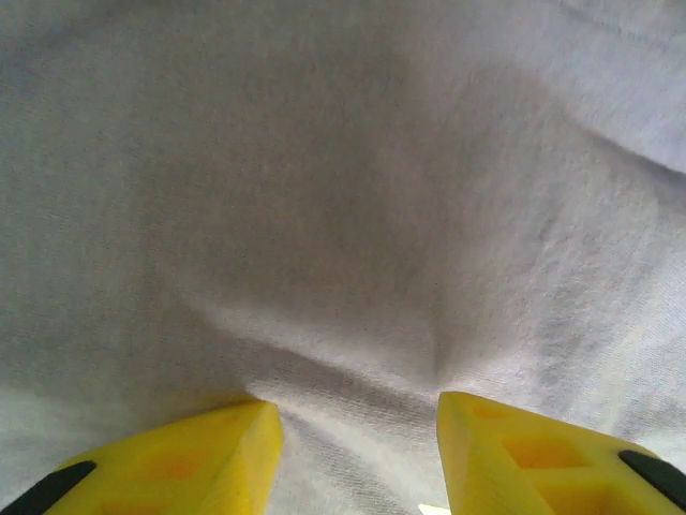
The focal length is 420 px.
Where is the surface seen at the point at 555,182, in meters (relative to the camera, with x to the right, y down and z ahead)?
(0.048, -0.017, 0.096)

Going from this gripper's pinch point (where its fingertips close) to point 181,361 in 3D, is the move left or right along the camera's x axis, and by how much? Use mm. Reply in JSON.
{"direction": "left", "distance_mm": 35}

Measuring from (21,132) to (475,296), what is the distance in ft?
0.305

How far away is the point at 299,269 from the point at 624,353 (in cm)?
9.7

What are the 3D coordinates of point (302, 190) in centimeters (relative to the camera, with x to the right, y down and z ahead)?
(-0.8, -1.3, 8.1)

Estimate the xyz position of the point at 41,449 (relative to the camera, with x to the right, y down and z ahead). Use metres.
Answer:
(-0.059, 0.037, 0.080)

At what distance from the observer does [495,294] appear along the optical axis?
3.91 inches

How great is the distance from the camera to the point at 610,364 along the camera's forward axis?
0.116 meters

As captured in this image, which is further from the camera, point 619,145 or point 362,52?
point 619,145

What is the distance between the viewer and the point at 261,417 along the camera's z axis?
3.26 inches

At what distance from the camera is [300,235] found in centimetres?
8.3

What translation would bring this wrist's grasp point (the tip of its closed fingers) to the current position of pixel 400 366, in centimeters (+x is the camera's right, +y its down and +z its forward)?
(1.1, -0.9, 0.4)

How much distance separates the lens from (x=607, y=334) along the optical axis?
0.370 ft

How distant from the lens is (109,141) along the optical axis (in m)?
0.070

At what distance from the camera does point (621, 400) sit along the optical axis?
4.78 inches

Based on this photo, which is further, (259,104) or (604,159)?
(604,159)

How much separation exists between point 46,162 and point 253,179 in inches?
1.33

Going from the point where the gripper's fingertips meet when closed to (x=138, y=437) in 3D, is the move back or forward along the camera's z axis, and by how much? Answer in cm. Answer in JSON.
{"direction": "back", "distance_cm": 2.3}

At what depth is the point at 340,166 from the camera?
81 millimetres

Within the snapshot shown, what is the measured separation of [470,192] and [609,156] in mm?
37

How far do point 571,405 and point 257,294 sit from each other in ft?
0.308

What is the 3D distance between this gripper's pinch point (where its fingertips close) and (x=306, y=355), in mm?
17

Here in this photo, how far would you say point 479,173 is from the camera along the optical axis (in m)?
0.090

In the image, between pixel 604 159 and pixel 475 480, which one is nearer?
pixel 475 480

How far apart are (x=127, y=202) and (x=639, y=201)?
0.382 feet
